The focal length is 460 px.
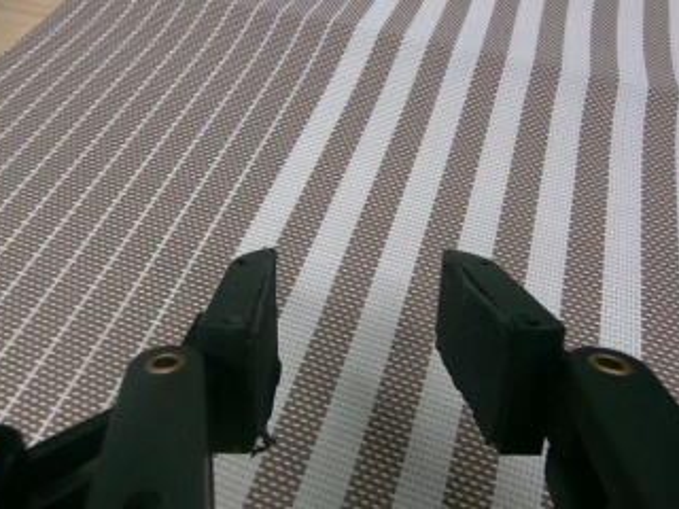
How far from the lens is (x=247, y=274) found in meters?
0.087

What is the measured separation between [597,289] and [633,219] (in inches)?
1.33

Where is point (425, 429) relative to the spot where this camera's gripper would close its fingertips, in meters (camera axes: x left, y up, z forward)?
(-0.019, -0.040, 0.010)

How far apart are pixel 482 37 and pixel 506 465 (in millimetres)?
183

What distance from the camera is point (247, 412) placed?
0.239ft

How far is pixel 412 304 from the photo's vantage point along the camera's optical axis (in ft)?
0.466

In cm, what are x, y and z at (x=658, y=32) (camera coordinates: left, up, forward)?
(-14.6, 10.2, 21.7)

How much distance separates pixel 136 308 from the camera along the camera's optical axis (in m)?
0.140

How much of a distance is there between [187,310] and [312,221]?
0.166 ft

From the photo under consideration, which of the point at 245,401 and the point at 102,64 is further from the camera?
the point at 102,64

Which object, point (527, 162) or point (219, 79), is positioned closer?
point (527, 162)

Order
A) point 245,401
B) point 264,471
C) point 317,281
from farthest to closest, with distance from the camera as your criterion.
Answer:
1. point 317,281
2. point 264,471
3. point 245,401

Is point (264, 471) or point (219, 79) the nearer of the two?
point (264, 471)

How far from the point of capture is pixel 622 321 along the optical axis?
0.141 m

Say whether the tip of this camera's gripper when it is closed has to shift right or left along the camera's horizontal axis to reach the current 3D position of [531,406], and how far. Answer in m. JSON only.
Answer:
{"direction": "right", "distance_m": 0.026}

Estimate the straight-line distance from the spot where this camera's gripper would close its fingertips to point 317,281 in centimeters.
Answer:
3.5

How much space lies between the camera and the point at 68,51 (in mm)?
208

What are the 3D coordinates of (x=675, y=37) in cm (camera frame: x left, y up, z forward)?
(-15.2, 9.9, 21.5)

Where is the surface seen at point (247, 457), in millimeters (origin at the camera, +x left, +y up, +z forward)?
(24, -52, 118)

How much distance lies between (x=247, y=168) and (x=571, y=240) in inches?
4.54

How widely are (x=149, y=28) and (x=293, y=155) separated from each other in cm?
11.2

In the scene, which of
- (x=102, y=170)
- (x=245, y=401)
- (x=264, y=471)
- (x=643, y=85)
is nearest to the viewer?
(x=245, y=401)

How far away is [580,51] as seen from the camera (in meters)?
0.209

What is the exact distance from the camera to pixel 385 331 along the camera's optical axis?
0.137 m

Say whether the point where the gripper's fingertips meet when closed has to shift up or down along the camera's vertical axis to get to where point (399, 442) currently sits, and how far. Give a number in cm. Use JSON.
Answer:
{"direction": "down", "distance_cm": 4.3}

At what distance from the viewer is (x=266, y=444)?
0.117 meters

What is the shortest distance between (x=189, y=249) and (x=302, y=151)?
0.187ft
